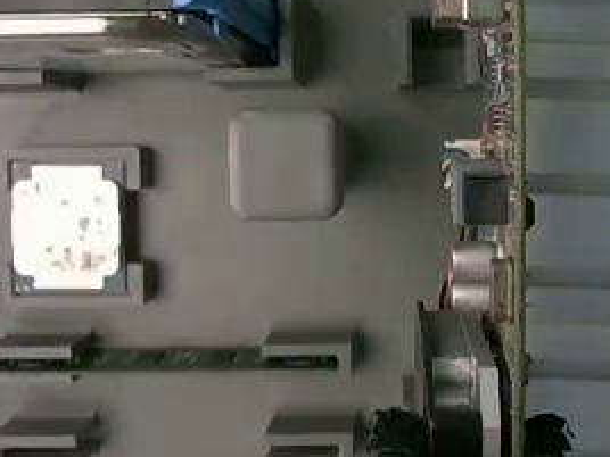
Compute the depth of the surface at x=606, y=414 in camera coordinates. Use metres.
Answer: Somewhere near 0.378 metres.
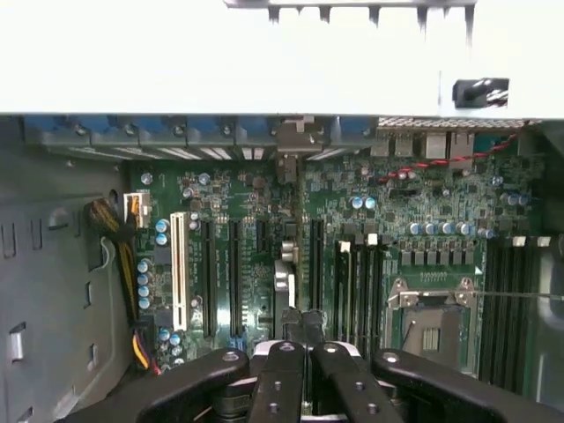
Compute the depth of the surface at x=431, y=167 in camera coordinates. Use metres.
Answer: Somewhere near 0.269 metres.
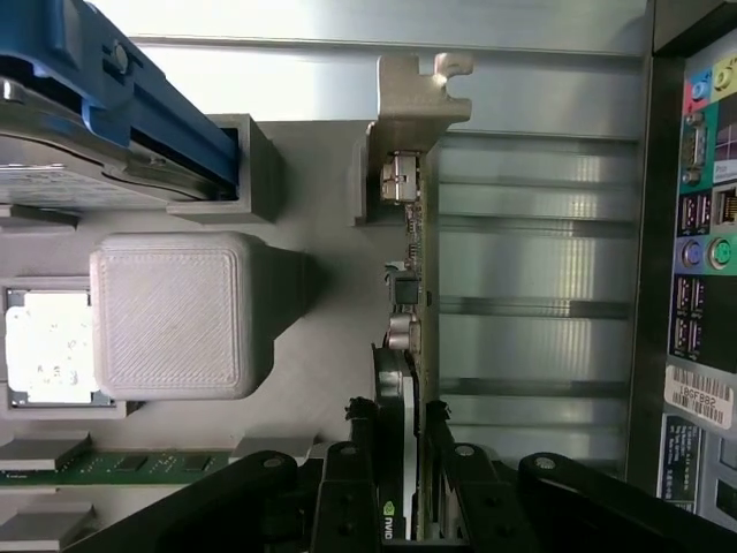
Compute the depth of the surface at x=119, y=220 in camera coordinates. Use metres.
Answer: Somewhere near 0.213 metres.
